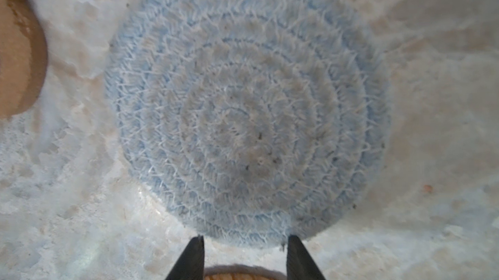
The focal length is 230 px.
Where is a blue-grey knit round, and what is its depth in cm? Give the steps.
Position in the image: (246, 79)
Opposite edges: (120, 137), (381, 61)
Span in pixels = √((381 - 120)² + (137 - 61)²) = 272 px
Physical span ≈ 11.2 cm
Depth = focal length · physical span / span in pixels = 230 · 11.2 / 272 = 9.5 cm
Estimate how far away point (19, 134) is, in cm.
11.6
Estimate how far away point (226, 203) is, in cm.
10.8
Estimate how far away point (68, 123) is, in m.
0.111
